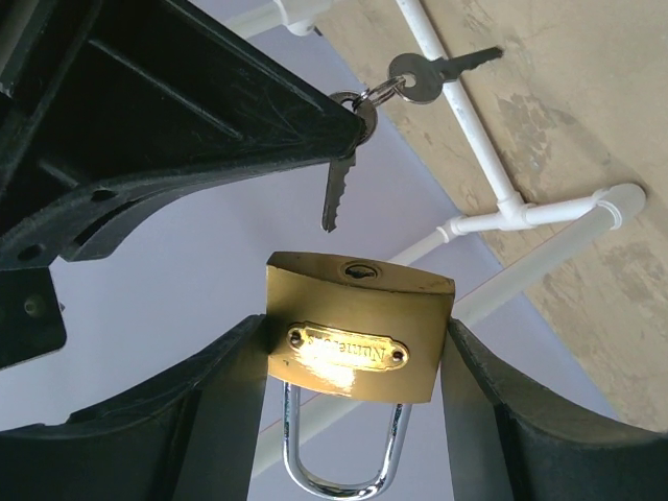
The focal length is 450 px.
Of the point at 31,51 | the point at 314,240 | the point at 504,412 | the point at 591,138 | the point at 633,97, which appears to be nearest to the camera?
the point at 504,412

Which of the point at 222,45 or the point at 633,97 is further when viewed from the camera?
the point at 633,97

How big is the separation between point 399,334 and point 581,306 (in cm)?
58.3

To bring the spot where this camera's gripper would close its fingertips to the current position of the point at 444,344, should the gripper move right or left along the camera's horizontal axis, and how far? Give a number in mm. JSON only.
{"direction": "right", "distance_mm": 25}

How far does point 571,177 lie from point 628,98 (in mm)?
128

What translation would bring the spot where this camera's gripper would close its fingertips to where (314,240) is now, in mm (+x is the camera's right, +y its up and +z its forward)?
(-39, 43, 641)

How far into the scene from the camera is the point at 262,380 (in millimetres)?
129

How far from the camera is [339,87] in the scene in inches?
35.07

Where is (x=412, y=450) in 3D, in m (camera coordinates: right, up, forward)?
(0.125, -0.316, 0.696)

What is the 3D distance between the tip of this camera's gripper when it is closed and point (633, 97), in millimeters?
383

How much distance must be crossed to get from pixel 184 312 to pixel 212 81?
25.85 inches

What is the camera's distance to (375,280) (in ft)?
0.428

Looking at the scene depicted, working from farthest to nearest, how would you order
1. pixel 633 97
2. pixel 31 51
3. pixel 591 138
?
pixel 591 138
pixel 633 97
pixel 31 51

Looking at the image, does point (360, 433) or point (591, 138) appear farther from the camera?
point (360, 433)

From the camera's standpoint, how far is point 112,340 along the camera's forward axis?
728 millimetres

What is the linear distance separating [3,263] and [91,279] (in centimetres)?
67.6

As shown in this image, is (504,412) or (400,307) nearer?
(504,412)

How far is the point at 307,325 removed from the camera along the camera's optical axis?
135mm

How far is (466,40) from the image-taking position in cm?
53.4

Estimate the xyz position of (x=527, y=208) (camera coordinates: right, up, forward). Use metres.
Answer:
(0.254, 0.055, 0.566)

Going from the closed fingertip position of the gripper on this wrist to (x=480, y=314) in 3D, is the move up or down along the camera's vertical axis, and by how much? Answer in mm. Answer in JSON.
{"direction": "down", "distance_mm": 29}

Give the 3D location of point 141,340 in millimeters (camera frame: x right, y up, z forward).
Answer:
(-298, -141, 730)

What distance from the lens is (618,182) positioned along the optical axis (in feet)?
1.434

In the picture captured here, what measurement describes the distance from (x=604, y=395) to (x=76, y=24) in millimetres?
797

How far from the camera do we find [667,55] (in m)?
0.331

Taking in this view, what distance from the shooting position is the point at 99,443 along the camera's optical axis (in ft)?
0.181

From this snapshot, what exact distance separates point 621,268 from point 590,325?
146 mm
